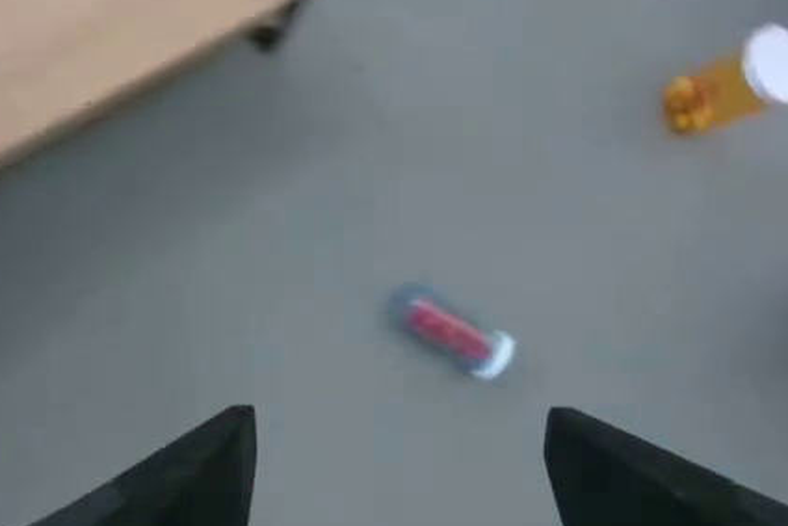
Scanning the image left to right, which of the orange bottle at (733, 84) or the red bottle at (456, 335) would the arm reach last?
(1) the orange bottle
(2) the red bottle

1

If the robot turned its wrist camera as little as possible so that the orange bottle at (733, 84) ended up dead centre, would it turn left or right?
(1) left
(2) right

2

In the camera's view, would moving the gripper a little to the right bring it sideways nearer to the red bottle at (456, 335)?
(1) no
(2) yes

2

